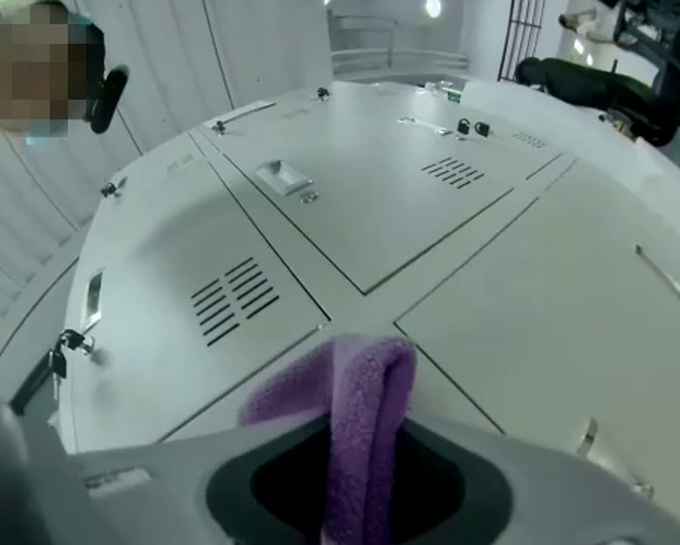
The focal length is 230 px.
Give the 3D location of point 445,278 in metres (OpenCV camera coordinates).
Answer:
(0.083, 0.004, 0.168)

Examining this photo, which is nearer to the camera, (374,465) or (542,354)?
(374,465)

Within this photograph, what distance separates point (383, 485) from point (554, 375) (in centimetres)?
13.5

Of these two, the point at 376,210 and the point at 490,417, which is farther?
the point at 376,210

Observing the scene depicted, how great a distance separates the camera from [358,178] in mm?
274

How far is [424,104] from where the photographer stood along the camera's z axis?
503 millimetres

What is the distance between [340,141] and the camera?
1.186ft

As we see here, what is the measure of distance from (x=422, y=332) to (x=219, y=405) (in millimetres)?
146

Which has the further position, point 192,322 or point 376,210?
point 376,210

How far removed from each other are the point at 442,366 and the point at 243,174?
0.362 m

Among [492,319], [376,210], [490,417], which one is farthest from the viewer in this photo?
[376,210]

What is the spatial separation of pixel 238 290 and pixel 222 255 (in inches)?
2.14

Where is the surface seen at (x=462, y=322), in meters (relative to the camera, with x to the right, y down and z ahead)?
(0.085, 0.034, 0.143)

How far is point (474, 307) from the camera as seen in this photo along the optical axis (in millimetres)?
149

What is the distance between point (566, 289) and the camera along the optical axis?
5.67 inches

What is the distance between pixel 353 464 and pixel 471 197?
270 mm

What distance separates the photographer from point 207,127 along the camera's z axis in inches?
24.31

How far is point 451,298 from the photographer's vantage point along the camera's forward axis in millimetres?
157

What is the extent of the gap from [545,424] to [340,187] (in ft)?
0.952

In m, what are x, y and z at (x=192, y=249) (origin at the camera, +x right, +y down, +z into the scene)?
(-0.163, -0.027, 0.234)

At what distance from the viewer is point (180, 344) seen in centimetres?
16.2

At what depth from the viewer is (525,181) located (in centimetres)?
24.6

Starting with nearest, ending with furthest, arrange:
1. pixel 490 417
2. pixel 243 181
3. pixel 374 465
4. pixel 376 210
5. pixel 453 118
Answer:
pixel 374 465
pixel 490 417
pixel 376 210
pixel 243 181
pixel 453 118
